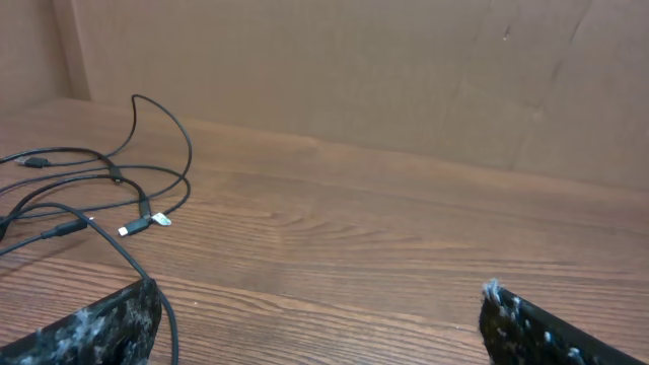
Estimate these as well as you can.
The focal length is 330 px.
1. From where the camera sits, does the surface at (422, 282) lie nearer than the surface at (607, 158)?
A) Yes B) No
A)
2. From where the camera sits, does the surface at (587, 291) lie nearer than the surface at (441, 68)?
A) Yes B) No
A)
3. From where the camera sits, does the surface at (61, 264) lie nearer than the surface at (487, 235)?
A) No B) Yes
B)
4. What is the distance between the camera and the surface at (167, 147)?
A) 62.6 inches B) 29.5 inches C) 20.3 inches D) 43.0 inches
C)
